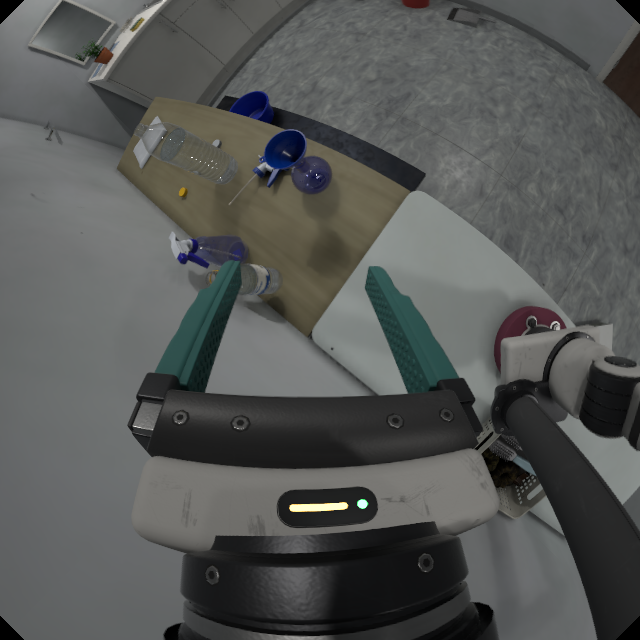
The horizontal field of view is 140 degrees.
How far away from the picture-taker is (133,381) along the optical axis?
22.5cm

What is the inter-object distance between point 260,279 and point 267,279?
0.090 ft

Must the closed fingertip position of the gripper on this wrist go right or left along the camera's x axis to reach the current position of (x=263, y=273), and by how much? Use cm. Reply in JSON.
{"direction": "left", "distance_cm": 10.6}

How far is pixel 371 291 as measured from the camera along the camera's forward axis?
0.518ft

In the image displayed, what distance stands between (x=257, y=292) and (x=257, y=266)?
54 mm

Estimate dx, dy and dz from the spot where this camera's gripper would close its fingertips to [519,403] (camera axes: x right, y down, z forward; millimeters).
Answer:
(272, 139, 98)

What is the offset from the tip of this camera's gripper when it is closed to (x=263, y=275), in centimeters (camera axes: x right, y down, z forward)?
(-10.6, -6.2, 35.9)

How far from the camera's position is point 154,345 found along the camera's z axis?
0.947ft

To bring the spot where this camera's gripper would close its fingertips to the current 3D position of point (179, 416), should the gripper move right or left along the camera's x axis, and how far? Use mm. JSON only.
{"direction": "left", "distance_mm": 24}

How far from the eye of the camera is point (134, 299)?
0.327 metres

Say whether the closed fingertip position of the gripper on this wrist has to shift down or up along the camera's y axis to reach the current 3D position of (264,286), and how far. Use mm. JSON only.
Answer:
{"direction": "up", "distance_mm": 40}

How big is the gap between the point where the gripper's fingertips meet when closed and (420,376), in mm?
102

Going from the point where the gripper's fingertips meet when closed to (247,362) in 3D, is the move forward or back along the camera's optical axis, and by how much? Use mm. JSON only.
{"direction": "forward", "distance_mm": 224}

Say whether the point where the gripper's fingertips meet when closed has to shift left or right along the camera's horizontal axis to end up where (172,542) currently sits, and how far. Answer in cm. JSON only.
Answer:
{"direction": "left", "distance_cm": 1.8}

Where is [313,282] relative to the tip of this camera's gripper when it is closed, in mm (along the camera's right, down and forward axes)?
(-5, -55, 419)

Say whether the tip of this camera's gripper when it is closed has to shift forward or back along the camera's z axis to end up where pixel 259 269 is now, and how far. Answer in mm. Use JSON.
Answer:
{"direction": "forward", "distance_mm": 355}

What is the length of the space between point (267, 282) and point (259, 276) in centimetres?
3.3

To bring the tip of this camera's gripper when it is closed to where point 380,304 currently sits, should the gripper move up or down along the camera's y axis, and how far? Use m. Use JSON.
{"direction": "down", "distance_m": 0.021}

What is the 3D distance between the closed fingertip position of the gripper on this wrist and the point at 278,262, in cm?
46.4

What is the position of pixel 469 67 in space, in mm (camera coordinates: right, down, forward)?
(879, -1485, 841)
